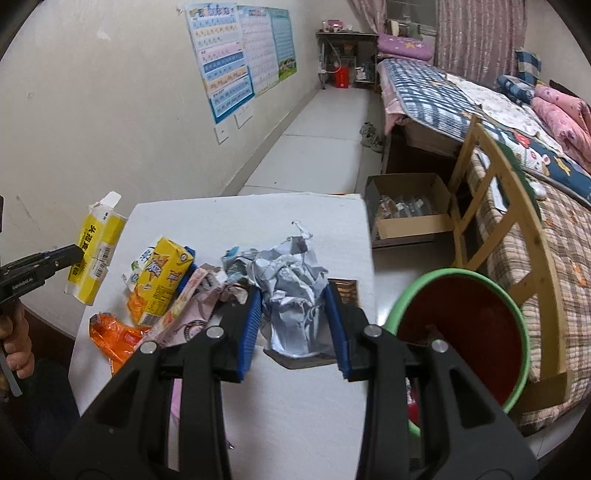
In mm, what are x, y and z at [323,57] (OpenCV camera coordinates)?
(344, -2012, 2039)

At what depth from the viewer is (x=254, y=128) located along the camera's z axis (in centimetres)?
121.8

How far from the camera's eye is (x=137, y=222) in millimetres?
446

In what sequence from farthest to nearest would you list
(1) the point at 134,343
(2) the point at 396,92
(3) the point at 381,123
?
(3) the point at 381,123 → (2) the point at 396,92 → (1) the point at 134,343

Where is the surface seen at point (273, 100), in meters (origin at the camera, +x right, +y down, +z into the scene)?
(-0.136, -0.883, 1.344)

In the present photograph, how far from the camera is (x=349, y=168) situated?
121.2cm

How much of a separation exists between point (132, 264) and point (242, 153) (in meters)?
0.964

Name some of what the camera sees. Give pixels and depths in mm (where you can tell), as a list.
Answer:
- brown cardboard box (406, 212)
- bed (443, 92): 784 mm
- red bin (469, 325): 288 mm
- orange wrapper (115, 338): 228 mm
- table (240, 218): 410 mm
- yellow juice box (161, 277): 270 mm

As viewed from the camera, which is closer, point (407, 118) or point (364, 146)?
point (407, 118)

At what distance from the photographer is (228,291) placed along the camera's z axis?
266 mm

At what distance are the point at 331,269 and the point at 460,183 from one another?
68.1 cm

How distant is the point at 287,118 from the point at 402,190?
45.93 inches

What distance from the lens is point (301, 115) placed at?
5.797ft

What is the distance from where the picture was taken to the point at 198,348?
2.67 inches

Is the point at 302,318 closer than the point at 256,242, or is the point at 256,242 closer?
the point at 302,318

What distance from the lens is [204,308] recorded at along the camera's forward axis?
256mm

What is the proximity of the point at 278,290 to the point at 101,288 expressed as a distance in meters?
0.462

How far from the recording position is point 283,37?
1.208 meters
